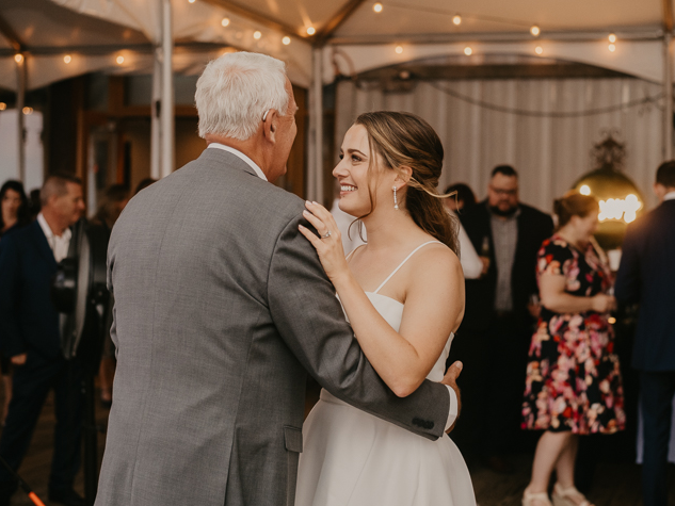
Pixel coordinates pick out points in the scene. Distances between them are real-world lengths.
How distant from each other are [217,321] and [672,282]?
2662 mm

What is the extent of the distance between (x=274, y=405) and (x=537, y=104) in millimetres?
6188

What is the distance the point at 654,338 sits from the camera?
335 cm

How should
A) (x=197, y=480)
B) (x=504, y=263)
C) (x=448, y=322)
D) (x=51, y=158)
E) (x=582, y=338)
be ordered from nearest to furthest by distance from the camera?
(x=197, y=480)
(x=448, y=322)
(x=582, y=338)
(x=504, y=263)
(x=51, y=158)

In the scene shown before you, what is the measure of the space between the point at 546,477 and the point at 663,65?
370cm

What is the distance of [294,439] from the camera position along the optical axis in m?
1.40

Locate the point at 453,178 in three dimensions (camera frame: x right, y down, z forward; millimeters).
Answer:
(1100, -706, 7089)

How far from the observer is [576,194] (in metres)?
3.67

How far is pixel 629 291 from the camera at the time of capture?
3.50 metres

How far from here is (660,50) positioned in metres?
5.84

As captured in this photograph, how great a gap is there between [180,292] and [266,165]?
0.32 metres

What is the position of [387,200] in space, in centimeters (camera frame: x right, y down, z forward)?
(12, -13, 181)

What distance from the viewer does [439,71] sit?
704 cm

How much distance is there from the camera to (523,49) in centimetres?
603

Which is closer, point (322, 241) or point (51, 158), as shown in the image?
point (322, 241)

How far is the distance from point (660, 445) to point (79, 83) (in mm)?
7507

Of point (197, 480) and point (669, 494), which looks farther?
point (669, 494)

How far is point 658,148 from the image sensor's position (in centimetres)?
666

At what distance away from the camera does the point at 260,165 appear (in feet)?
4.80

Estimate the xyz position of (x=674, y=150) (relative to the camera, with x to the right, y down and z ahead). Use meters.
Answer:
(2.86, -0.87, 6.31)

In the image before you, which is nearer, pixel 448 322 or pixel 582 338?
pixel 448 322

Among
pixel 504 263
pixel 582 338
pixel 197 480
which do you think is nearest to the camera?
pixel 197 480

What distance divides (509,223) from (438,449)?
319 cm
